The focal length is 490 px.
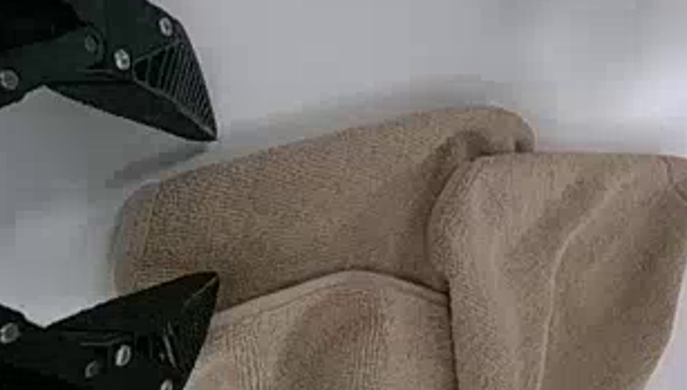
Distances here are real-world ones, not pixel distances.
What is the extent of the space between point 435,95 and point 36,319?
197 millimetres

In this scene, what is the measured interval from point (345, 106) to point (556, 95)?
15.4 centimetres

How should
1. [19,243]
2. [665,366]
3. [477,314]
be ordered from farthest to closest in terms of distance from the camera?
[665,366], [477,314], [19,243]

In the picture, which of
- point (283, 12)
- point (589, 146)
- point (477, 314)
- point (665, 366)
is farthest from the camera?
point (665, 366)

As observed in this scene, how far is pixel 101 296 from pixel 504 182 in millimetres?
196

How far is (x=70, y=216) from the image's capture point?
18.2 cm

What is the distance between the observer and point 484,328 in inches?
9.31

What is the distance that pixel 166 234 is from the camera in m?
0.189

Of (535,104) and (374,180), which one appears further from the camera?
(535,104)

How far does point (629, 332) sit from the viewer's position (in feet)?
1.044

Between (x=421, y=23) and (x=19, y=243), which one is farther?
(x=421, y=23)

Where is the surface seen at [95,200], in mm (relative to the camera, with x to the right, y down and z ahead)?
(-89, 2, 185)

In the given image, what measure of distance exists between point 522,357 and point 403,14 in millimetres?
205

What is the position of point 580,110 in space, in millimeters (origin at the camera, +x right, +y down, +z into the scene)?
(160, -57, 313)

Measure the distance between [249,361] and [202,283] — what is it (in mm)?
42

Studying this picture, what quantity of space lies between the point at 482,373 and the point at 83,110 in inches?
8.02

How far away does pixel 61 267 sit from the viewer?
18.3 cm

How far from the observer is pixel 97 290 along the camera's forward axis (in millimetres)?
189

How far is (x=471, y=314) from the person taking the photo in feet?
0.775

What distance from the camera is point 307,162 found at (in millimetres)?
213

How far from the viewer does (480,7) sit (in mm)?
259

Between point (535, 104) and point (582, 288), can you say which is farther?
point (582, 288)

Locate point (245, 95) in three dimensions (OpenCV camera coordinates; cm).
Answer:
(-4.0, -4.1, 20.6)
